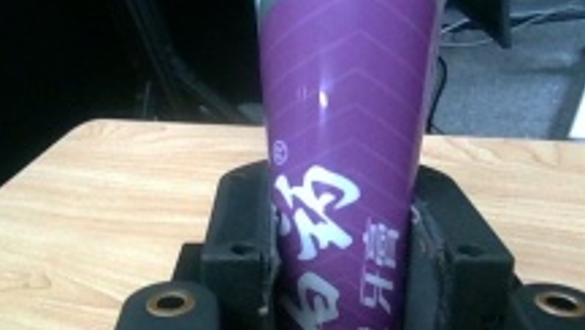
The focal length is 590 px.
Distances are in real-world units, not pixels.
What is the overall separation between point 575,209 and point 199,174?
0.26 meters

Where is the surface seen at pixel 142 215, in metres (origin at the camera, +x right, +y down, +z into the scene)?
(-0.110, 0.037, 0.428)

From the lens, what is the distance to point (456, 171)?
376mm

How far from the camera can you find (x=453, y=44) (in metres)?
1.93

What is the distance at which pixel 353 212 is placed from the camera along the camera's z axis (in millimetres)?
83

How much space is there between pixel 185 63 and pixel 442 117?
707 mm

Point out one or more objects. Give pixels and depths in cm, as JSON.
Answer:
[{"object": "purple tube", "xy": [348, 198], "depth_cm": 8.3}]

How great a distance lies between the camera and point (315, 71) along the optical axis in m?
0.08

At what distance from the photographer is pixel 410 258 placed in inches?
3.47

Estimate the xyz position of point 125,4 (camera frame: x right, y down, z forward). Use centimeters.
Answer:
(-39.2, -37.8, 138.1)

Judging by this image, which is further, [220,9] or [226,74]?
[226,74]

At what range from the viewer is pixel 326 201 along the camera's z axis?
0.272ft

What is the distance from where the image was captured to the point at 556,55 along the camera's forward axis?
5.579 ft

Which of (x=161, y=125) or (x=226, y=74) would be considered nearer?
(x=161, y=125)

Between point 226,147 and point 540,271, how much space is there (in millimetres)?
265

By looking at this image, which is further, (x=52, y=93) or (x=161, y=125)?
(x=52, y=93)

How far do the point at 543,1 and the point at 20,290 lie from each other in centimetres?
199.2

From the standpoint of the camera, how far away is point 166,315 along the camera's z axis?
0.07 meters
